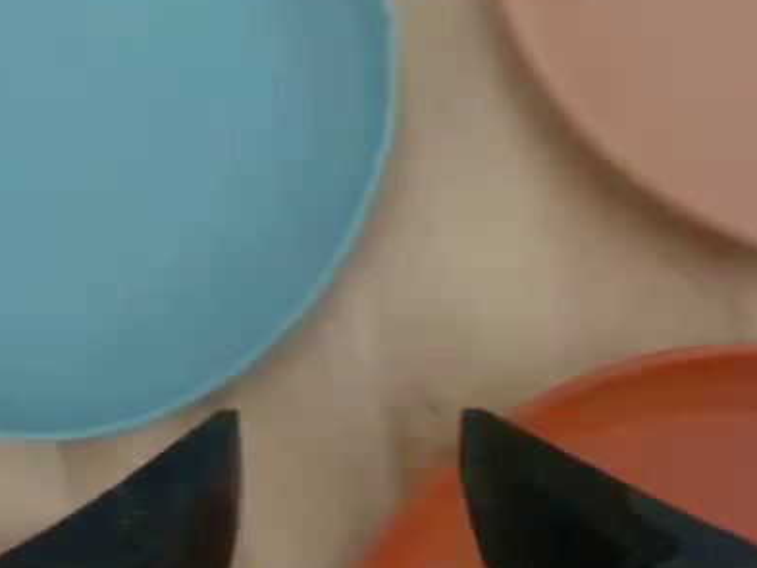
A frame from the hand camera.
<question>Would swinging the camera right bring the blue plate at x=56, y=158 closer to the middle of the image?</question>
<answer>No.</answer>
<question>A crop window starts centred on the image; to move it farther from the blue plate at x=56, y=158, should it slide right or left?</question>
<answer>Right.</answer>
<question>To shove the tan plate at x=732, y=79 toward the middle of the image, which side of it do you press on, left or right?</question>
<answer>Right.</answer>
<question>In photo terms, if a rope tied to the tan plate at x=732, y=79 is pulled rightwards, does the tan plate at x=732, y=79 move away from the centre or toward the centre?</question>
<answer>Away from the centre.</answer>
